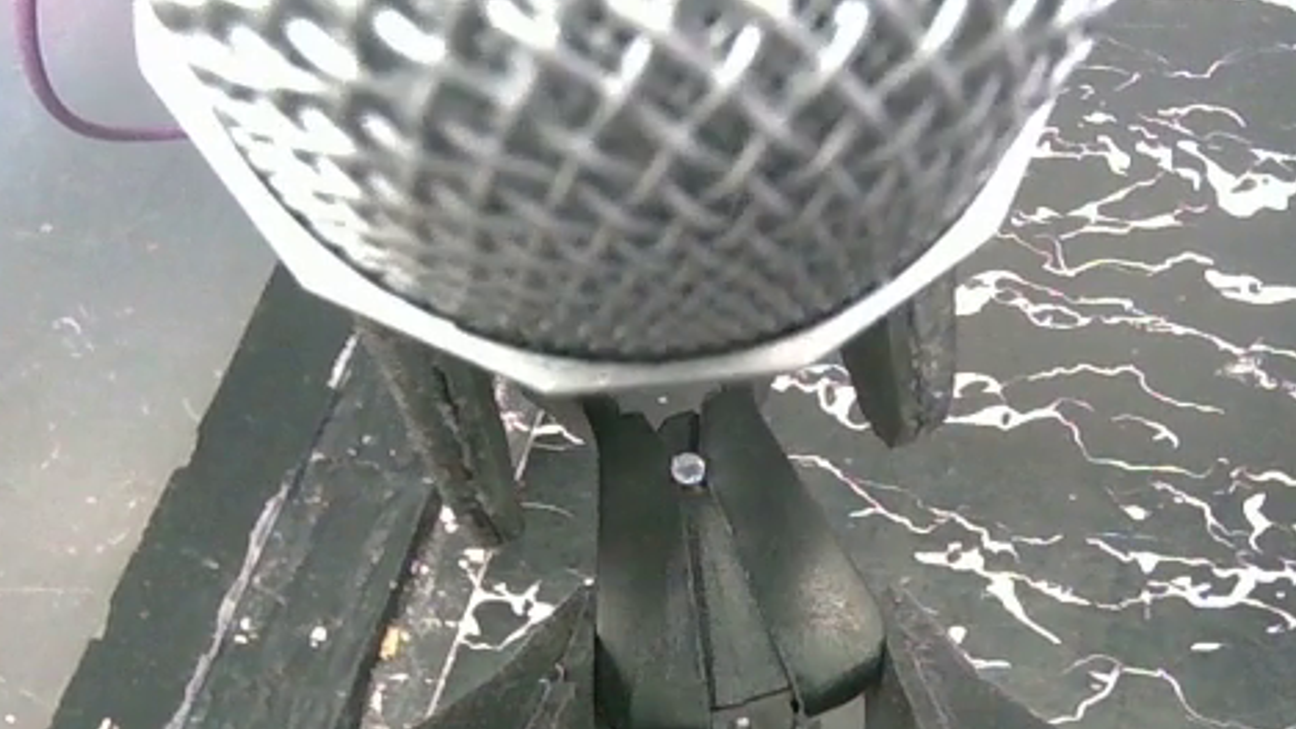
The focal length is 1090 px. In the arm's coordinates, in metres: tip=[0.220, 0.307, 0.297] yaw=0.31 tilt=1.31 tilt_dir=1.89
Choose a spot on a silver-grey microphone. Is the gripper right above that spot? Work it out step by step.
Silver-grey microphone: pixel (617, 78)
Spot straight below the gripper: (745, 613)
Error right in the picture ≈ -0.001 m
Error up in the picture ≈ -0.003 m
Picture right, in the arm's axes = (cos(yaw), sin(yaw)) = (cos(0.31), sin(0.31)) = (0.952, 0.305)
Picture up, in the arm's axes = (-sin(yaw), cos(yaw)) = (-0.305, 0.952)
Move = error right × picture right + error up × picture up = -0.001 × (0.952, 0.305) + (-0.003) × (-0.305, 0.952) = (0.000, -0.003) m
Goal = tip + move = (0.220, 0.307) + (0.000, -0.003) = (0.220, 0.304) m
Distance to move = √(0.000² + (-0.003)²) = 0.003 m
Lined up (within 0.02 m)? 0.003 < 0.02, so yes
